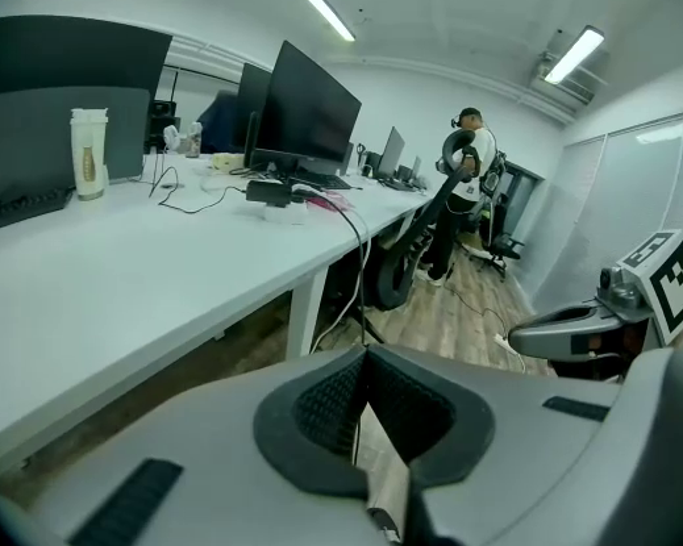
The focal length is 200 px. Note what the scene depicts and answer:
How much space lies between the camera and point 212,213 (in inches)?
13.84

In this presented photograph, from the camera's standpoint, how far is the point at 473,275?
2.318 meters

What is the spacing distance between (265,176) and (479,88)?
13.165 ft

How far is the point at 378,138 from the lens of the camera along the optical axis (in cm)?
310.7

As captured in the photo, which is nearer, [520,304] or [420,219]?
[420,219]

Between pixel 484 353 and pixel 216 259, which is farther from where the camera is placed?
pixel 484 353

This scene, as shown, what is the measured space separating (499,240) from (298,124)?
3.027 metres

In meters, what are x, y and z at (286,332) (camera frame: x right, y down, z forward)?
(-0.304, 0.327, 1.071)

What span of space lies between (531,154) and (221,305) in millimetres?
4318

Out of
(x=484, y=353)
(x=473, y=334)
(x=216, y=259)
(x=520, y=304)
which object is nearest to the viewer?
(x=216, y=259)

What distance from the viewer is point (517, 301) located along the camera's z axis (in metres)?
1.976

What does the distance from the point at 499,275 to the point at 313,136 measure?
3248 mm

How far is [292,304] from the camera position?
472 millimetres

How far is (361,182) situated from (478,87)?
3382 mm

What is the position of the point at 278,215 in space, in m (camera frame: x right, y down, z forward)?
(-0.131, -0.117, 0.390)

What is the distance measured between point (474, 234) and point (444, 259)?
1856 mm

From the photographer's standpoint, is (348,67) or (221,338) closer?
(221,338)

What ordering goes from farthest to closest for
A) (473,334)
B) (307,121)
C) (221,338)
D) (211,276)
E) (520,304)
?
(520,304)
(473,334)
(221,338)
(307,121)
(211,276)

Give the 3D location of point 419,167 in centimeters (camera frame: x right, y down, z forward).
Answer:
(130.1, -177.8, 290.7)

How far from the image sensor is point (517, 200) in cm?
277.3

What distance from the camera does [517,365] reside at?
1.119 metres

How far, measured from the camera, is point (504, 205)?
2.115 metres

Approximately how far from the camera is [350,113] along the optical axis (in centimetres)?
81.0
